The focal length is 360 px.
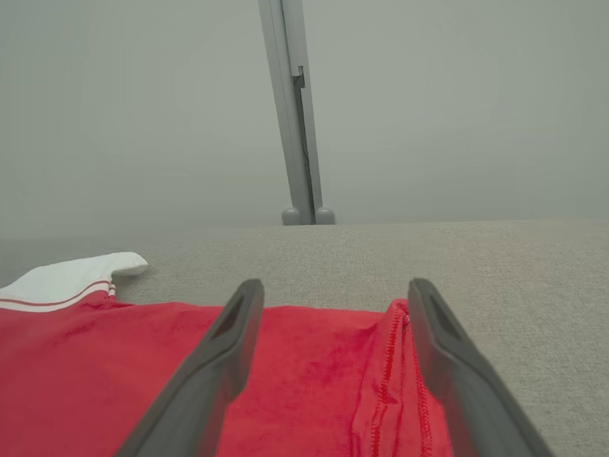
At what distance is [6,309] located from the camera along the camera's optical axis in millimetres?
313

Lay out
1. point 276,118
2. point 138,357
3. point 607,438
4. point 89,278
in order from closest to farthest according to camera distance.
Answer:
point 607,438, point 138,357, point 89,278, point 276,118

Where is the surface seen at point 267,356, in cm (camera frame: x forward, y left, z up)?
(23.4, 2.5, -8.5)

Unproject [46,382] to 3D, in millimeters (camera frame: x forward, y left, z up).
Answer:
(240, 172, -102)

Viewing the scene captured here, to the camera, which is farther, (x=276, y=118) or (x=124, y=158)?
(x=124, y=158)

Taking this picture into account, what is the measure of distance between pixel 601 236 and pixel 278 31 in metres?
0.55

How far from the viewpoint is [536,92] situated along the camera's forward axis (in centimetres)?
57.8

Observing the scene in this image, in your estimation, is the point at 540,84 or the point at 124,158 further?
the point at 124,158

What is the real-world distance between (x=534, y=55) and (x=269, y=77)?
1.422 feet

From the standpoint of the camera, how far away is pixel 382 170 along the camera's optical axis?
693 mm

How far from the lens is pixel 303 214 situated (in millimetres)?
780

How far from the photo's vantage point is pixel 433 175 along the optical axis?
67.8 centimetres

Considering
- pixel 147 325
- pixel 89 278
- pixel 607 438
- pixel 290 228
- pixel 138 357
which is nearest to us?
pixel 607 438

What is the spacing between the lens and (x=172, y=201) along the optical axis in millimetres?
807

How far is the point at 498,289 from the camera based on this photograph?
279mm

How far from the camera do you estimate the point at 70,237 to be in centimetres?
48.7

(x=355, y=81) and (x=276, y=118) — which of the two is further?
(x=276, y=118)

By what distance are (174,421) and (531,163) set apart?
2.411 ft

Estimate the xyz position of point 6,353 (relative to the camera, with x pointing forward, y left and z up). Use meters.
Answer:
(0.266, 0.220, -0.092)

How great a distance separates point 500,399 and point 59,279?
15.66 inches

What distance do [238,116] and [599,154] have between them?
2.146ft

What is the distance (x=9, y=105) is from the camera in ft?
2.48

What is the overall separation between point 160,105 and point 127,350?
0.57 meters
